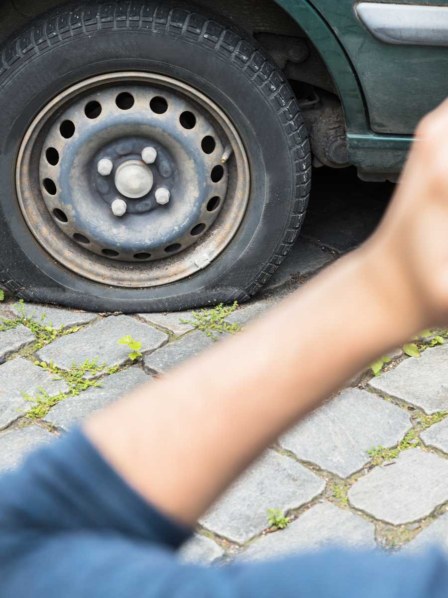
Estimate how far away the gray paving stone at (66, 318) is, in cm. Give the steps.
Opposite edges: (23, 308), (97, 319)
Physical size ≈ 26.5 cm
Size in pixels = √((97 - 23)² + (319 - 308)²) = 75 px
Focal length ≈ 980 px
Distance = focal length × physical size / size in pixels = 980 × 26.5 / 75 = 346.3 cm
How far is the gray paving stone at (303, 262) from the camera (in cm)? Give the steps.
Opposite edges: (305, 238), (264, 295)
Physical size ≈ 27.5 cm
Size in pixels = √((305 - 264)² + (295 - 238)²) = 70 px
Distance = focal length × physical size / size in pixels = 980 × 27.5 / 70 = 385.0 cm
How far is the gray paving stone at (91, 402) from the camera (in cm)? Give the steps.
Opposite edges: (49, 423), (144, 371)
Physical size ≈ 33.6 cm
Size in pixels = √((144 - 49)² + (423 - 371)²) = 108 px
Distance = focal length × physical size / size in pixels = 980 × 33.6 / 108 = 304.9 cm
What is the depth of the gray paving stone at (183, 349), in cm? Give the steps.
Opposite edges: (147, 368), (209, 336)
Physical size ≈ 23.4 cm
Size in pixels = √((209 - 147)² + (368 - 336)²) = 70 px
Distance = focal length × physical size / size in pixels = 980 × 23.4 / 70 = 327.6 cm
